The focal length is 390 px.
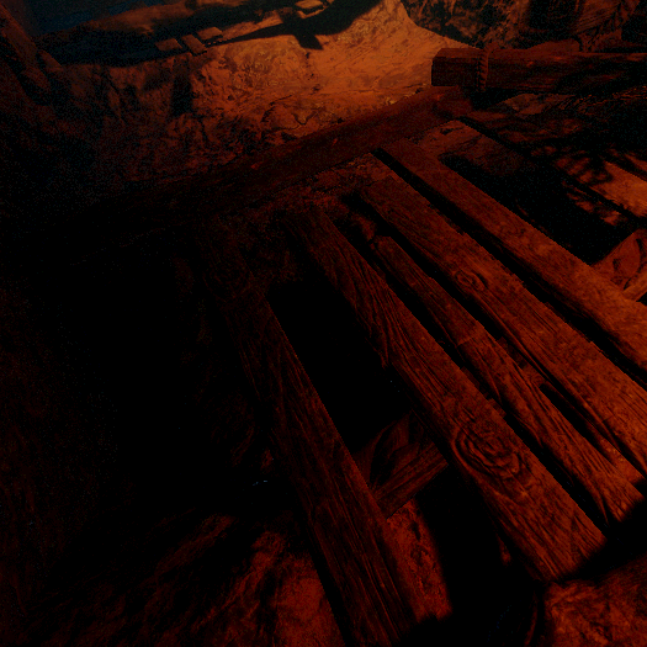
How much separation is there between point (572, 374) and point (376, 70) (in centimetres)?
468

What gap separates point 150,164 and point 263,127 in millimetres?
1286

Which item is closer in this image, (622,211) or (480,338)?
(480,338)

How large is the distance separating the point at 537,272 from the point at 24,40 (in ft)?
17.1

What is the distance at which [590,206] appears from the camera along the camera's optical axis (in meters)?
2.66

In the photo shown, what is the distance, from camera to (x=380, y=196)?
7.45 feet

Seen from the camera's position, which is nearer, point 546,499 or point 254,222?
point 546,499

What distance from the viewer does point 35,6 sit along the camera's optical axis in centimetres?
599

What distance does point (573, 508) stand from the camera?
1152 mm

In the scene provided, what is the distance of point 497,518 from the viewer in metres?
1.17

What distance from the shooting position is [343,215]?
2748 mm

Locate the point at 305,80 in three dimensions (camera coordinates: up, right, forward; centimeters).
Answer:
(288, -21, 478)

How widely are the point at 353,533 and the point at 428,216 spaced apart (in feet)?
5.22

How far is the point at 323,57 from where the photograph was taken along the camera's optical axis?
5.12 meters

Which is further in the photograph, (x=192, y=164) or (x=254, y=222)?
(x=192, y=164)

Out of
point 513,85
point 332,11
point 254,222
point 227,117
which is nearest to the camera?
point 513,85

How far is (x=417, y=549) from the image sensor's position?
4.19 feet

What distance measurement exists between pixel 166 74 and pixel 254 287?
4192 mm

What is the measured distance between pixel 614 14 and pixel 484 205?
6.14 feet

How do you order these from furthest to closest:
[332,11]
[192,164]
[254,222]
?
[332,11] > [192,164] > [254,222]

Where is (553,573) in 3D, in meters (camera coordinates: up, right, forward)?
(-0.70, 0.65, 1.06)

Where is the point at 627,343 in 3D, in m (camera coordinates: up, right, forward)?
(-0.08, 1.16, 1.45)

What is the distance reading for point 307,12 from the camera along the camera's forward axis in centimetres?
488
